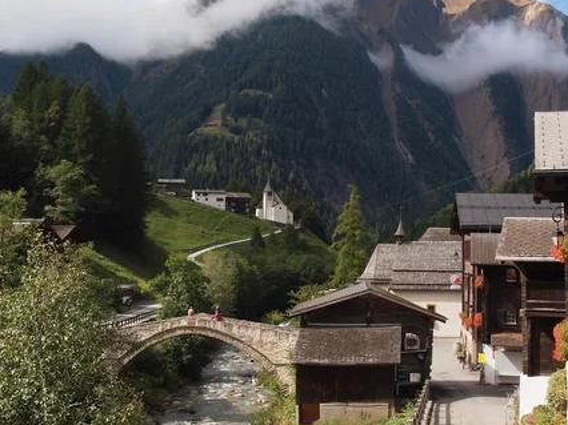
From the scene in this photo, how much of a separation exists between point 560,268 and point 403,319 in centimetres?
933

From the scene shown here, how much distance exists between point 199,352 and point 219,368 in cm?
283

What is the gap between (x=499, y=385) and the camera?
33602 mm

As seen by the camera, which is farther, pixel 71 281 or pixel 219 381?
pixel 219 381

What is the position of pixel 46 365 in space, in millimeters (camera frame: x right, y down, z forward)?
(-6253, 4041, 19554)

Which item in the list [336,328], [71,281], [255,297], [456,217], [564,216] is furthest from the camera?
[255,297]

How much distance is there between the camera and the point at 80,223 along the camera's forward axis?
65431mm

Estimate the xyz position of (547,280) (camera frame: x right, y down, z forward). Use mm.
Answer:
(8787, 2270, 23988)

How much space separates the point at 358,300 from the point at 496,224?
16.4 meters

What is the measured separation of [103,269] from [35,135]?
15495 mm

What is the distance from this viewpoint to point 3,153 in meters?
64.1

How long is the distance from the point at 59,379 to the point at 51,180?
156 ft

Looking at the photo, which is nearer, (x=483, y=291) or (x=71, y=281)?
(x=71, y=281)

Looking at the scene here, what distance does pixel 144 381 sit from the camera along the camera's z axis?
142 feet

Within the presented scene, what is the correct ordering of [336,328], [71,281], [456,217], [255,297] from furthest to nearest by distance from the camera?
[255,297] > [456,217] > [336,328] > [71,281]

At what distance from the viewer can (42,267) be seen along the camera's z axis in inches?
994

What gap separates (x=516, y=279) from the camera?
119 feet

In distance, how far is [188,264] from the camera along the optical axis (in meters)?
60.1

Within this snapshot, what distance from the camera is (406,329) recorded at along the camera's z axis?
32037mm

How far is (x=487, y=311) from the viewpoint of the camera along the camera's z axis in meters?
36.9

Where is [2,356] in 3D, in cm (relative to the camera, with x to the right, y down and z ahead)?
(-745, 381, 1971)

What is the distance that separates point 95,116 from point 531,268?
56.6 metres

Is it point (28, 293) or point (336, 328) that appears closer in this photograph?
point (28, 293)
